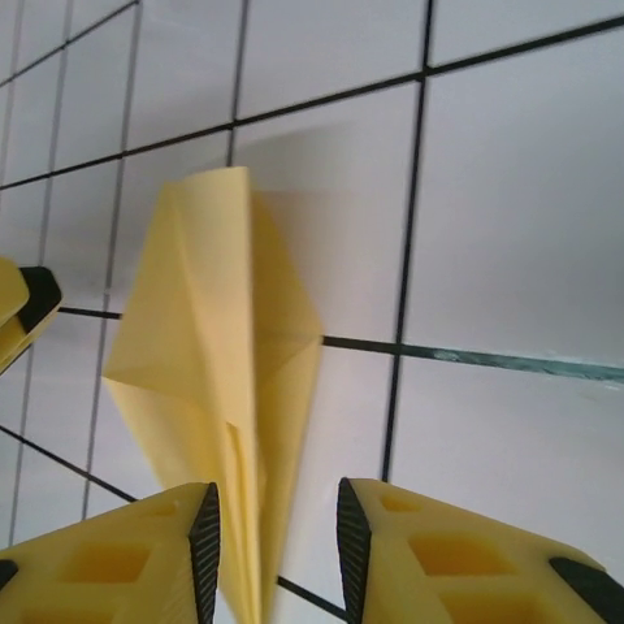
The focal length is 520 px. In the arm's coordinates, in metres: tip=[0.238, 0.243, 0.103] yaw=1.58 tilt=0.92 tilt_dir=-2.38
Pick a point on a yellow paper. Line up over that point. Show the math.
Yellow paper: pixel (211, 371)
Going straight down, the gripper lands at: (477, 458)
Error right in the picture ≈ -0.094 m
Error up in the picture ≈ 0.031 m
Picture right, in the arm's axes = (cos(yaw), sin(yaw)) = (cos(1.58), sin(1.58)) = (-0.009, 1.000)
Picture up, in the arm's axes = (-sin(yaw), cos(yaw)) = (-1.000, -0.009)
Move = error right · picture right + error up · picture up = -0.094 · (-0.009, 1.000) + 0.031 · (-1.000, -0.009) = (-0.030, -0.094) m
Goal = tip + move = (0.238, 0.243) + (-0.030, -0.094) = (0.208, 0.149) m
Distance to move = √((-0.030)² + (-0.094)²) = 0.099 m
Lined up before moving (within 0.02 m)? 0.099 ≥ 0.02, so no
